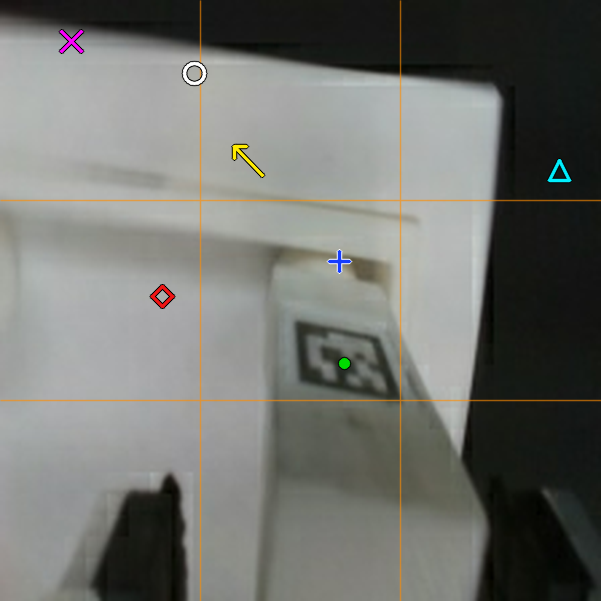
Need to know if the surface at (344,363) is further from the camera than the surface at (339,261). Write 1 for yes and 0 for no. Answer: 0
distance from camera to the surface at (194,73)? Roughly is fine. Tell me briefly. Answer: 109 mm.
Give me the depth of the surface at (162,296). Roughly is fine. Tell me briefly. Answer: Maybe 145 mm.
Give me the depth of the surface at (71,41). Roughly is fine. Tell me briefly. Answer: Somewhere near 107 mm.
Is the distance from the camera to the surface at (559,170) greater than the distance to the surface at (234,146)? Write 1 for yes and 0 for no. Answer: 1
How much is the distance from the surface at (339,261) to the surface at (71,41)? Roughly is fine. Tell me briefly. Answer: Around 77 mm.
